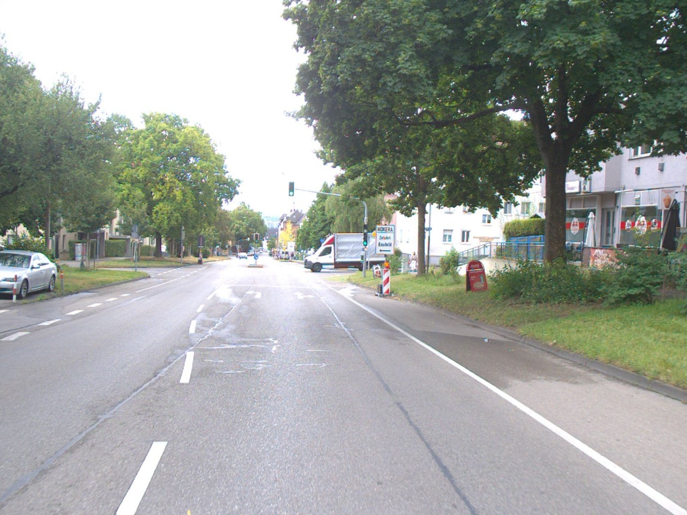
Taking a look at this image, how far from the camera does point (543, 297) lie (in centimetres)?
1824

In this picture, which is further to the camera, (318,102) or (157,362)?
(318,102)

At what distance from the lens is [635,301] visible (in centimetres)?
1592

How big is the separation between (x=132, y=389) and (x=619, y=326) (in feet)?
28.6

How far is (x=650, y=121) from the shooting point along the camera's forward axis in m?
14.9

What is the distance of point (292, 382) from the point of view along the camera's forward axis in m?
9.33

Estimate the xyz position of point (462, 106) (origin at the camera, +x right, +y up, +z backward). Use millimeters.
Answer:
(4035, 4896, -24996)

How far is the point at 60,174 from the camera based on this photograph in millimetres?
29939

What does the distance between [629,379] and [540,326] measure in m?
4.87

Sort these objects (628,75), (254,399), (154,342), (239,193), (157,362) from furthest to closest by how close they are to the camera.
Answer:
(239,193), (628,75), (154,342), (157,362), (254,399)

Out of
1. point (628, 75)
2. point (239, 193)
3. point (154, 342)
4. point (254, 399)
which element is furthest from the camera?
point (239, 193)

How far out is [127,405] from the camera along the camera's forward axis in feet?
25.1

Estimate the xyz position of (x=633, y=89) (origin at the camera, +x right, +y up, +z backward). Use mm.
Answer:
(5892, 3254, -15016)

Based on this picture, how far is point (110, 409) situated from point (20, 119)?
23.3 meters

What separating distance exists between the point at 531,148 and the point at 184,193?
57970 mm

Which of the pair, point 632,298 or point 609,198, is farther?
point 609,198

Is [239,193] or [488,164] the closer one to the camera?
[488,164]

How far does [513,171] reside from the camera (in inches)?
1059

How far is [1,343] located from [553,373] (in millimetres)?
9605

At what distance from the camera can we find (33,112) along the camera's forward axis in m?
26.8

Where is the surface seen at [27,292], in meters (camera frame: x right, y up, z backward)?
(-10.85, -1.15, -24.80)

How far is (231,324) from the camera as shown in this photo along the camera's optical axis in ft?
57.3

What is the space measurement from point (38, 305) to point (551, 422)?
19.9 metres
